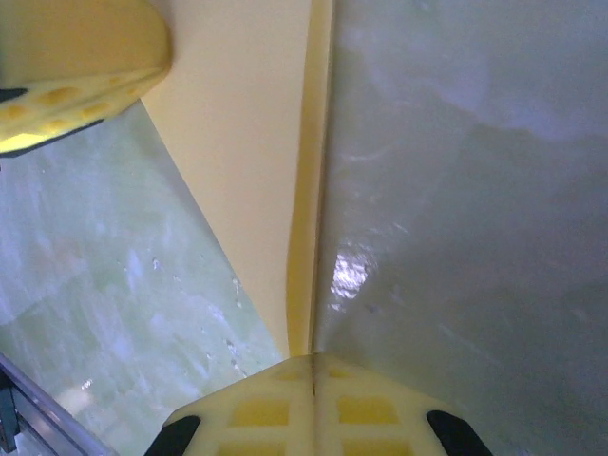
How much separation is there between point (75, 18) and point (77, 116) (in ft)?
0.104

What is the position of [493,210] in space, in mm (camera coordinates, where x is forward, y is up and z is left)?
(66, 3, -33)

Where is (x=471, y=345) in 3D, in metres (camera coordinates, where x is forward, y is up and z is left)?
(0.073, -0.023, -0.033)

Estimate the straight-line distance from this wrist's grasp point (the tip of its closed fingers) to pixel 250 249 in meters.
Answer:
0.037

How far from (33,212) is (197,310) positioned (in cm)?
12.5

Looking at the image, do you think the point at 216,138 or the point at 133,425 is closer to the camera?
the point at 216,138

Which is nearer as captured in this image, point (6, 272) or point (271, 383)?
point (271, 383)

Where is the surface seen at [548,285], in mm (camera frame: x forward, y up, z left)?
(63, -10, -42)

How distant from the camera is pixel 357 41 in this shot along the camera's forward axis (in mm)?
73

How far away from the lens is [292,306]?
98 mm

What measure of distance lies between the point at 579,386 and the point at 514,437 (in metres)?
0.017

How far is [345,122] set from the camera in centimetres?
7.8

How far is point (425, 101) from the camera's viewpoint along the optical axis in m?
0.068

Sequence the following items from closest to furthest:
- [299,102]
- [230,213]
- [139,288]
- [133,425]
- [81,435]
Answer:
[299,102], [230,213], [139,288], [133,425], [81,435]

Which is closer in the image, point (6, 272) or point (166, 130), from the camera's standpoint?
point (166, 130)

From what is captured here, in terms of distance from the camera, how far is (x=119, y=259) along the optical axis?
0.478ft

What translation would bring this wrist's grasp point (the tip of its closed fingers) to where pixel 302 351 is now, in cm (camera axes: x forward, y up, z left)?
(0.6, 0.4, 0.3)

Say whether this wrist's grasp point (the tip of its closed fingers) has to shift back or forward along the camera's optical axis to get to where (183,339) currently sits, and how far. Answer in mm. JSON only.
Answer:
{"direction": "forward", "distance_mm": 39}

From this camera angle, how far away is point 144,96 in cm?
11.4

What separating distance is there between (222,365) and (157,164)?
2.71 inches

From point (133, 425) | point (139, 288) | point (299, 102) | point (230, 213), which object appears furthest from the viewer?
point (133, 425)

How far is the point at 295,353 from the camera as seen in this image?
0.100 meters

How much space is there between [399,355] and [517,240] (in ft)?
0.118

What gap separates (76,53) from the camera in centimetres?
8.3

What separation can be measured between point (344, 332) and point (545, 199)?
0.052 m

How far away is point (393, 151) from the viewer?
0.242 feet

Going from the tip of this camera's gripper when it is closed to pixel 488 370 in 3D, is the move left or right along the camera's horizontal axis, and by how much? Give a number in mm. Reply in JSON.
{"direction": "right", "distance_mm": 34}
